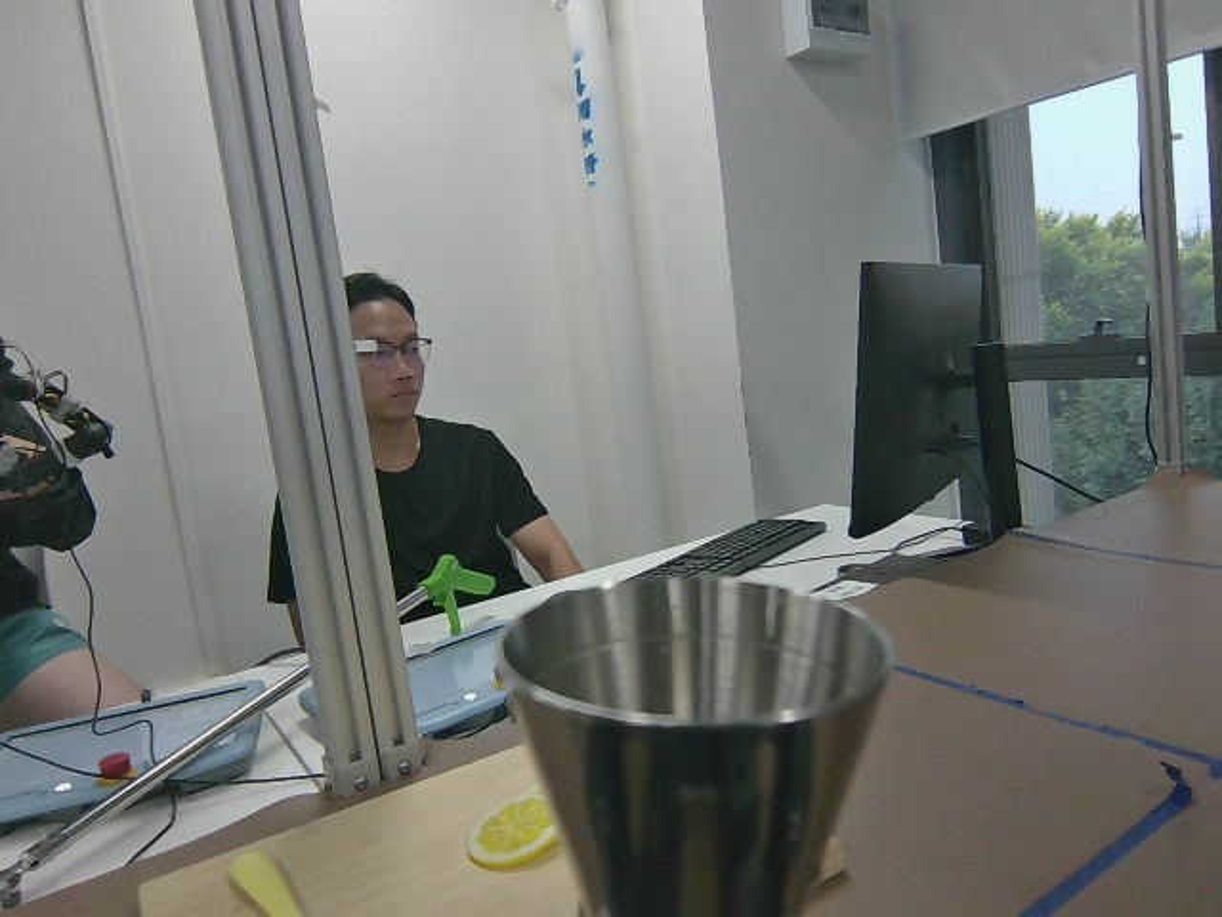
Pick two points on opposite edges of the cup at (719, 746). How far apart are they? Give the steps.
Physical size ~ 8.3 cm
Opposite edges: (529, 746), (860, 746)
Size in pixels = 860 - 529 = 331 px
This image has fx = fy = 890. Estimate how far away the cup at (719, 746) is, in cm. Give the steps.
Distance from the camera = focal length * physical size / size in pixels = 890 * 8.3 / 331 = 22.3 cm
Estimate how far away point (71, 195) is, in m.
2.158
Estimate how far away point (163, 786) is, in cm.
88.7
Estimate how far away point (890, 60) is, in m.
2.828
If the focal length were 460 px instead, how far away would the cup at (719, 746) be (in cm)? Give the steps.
Distance from the camera = focal length * physical size / size in pixels = 460 * 8.3 / 331 = 11.5 cm
